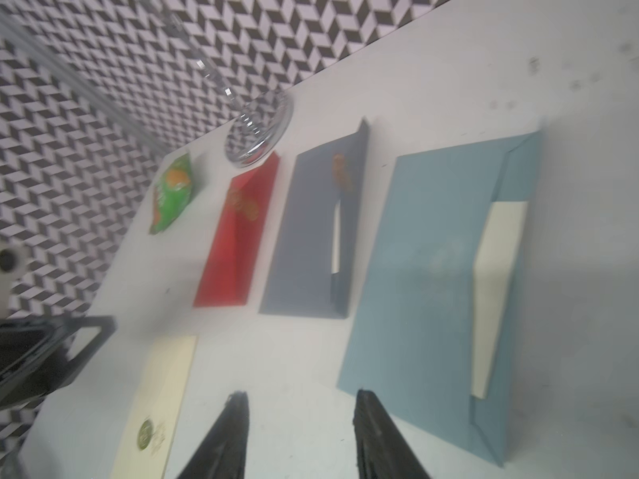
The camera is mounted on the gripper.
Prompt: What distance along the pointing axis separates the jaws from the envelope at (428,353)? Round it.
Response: Estimated 8 centimetres.

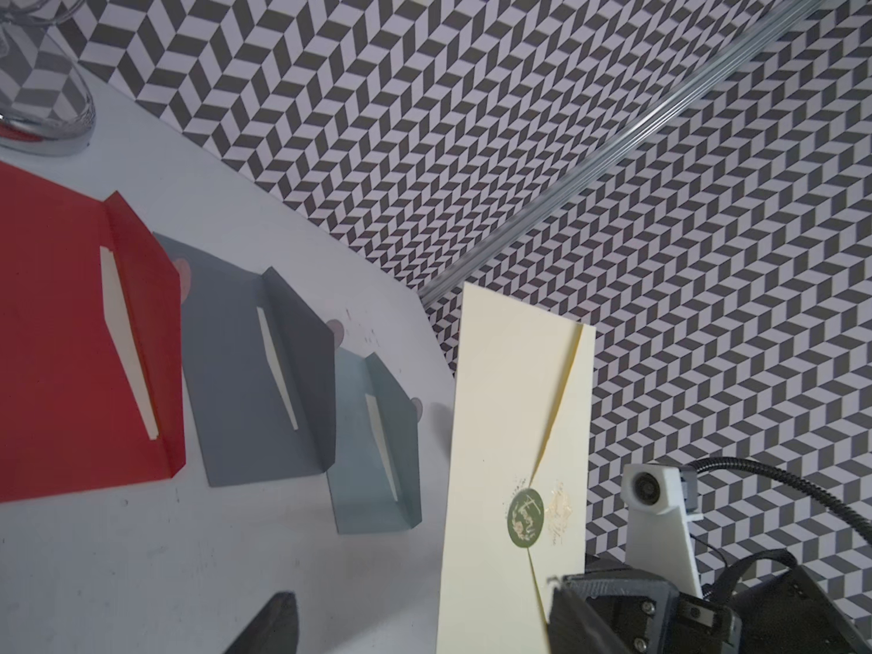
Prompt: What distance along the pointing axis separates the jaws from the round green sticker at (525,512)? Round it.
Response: Estimated 10 centimetres.

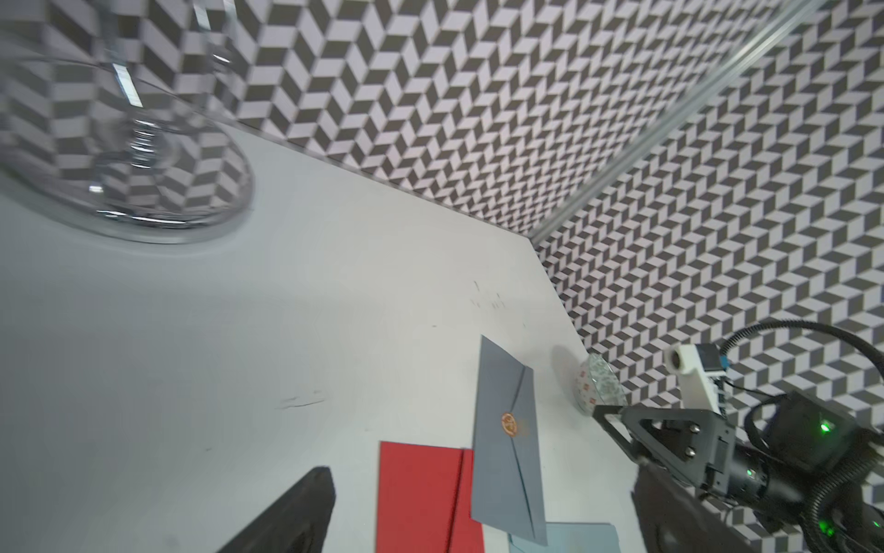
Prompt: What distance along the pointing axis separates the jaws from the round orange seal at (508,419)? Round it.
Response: Estimated 23 centimetres.

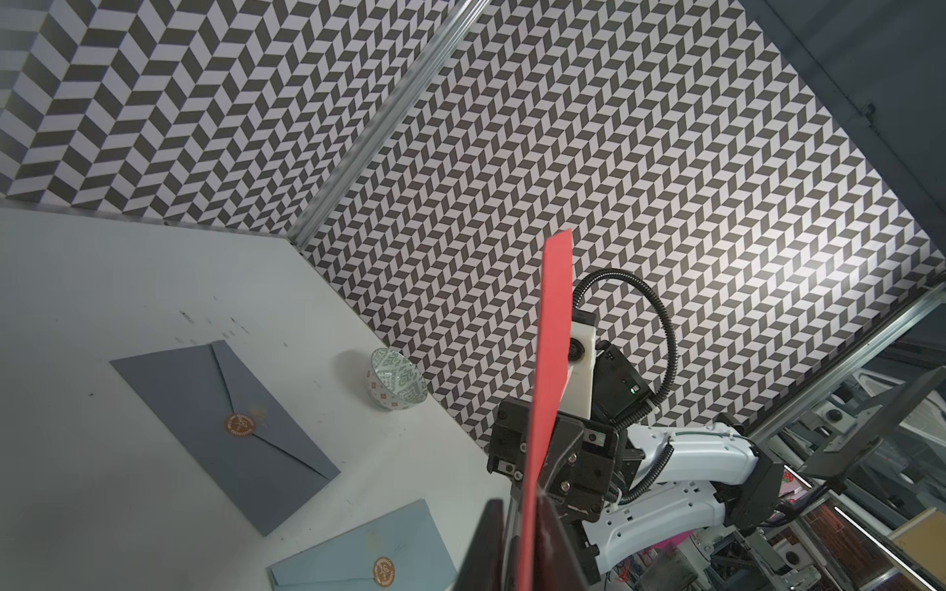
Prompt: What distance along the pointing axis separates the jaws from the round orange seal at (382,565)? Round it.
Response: Estimated 16 centimetres.

